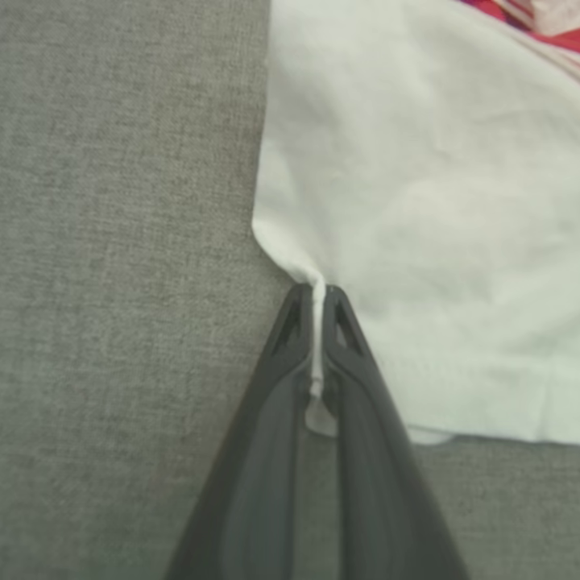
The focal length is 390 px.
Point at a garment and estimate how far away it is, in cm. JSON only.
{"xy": [474, 196], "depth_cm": 9.3}
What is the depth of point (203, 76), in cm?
11.5
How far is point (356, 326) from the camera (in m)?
0.087
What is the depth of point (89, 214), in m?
0.095
